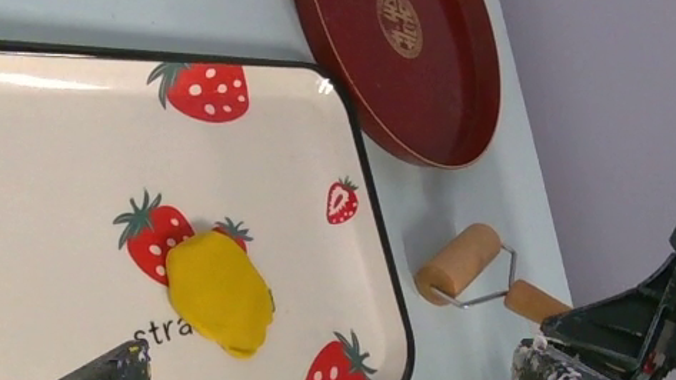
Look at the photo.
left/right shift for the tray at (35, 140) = 154 millimeters left
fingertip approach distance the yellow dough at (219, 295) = 153 millimeters
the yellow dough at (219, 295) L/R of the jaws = left
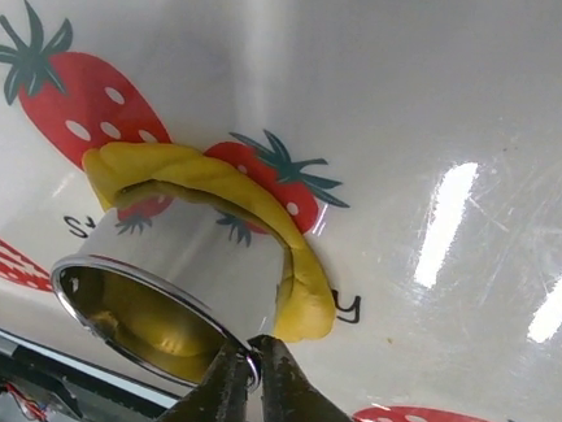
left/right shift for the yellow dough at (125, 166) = 32 millimeters left
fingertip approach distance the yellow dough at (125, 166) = 29 millimeters
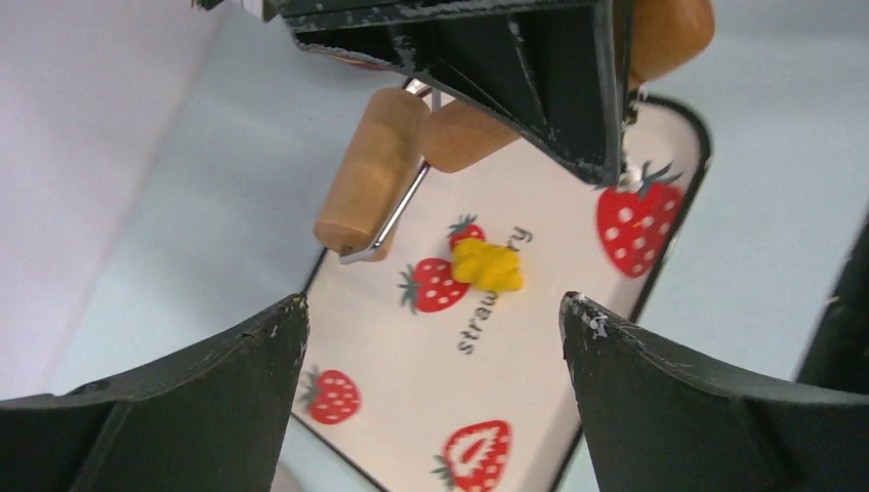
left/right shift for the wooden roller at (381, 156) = 26 millimeters left
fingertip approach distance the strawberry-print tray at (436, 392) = 56 millimeters
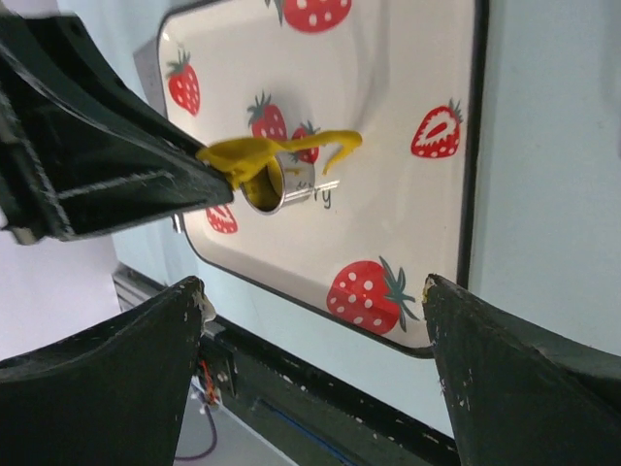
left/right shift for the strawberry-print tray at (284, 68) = 24 millimeters left
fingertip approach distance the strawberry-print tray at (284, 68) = 234 millimeters
